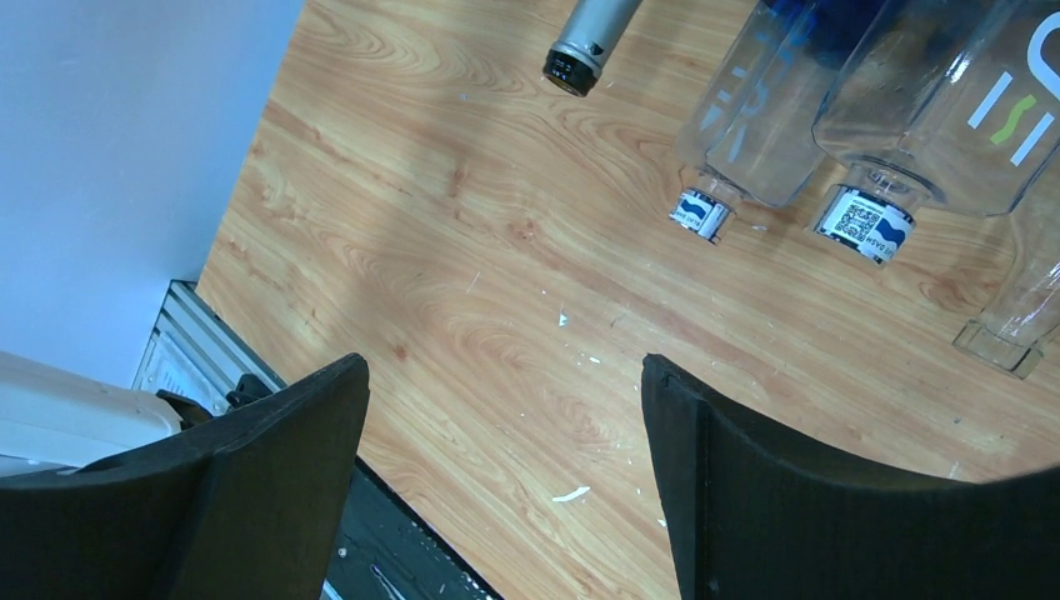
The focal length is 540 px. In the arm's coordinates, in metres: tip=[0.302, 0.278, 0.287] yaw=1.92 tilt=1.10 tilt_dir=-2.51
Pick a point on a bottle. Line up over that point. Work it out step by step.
Bottle: at (936, 130)
Spot straight below the gripper: (697, 376)
Error right in the picture ≈ 0.120 m
Error up in the picture ≈ 0.083 m
Picture right, in the arm's axes = (cos(yaw), sin(yaw)) = (cos(1.92), sin(1.92)) = (-0.342, 0.940)
Picture up, in the arm's axes = (-sin(yaw), cos(yaw)) = (-0.940, -0.342)
Move = error right × picture right + error up × picture up = 0.120 × (-0.342, 0.940) + 0.083 × (-0.940, -0.342) = (-0.119, 0.084) m
Goal = tip + move = (0.302, 0.278) + (-0.119, 0.084) = (0.183, 0.362) m
Length of the move = √((-0.119)² + 0.084²) = 0.146 m
Lined up before the move (within 0.02 m)? 0.146 ≥ 0.02, so no
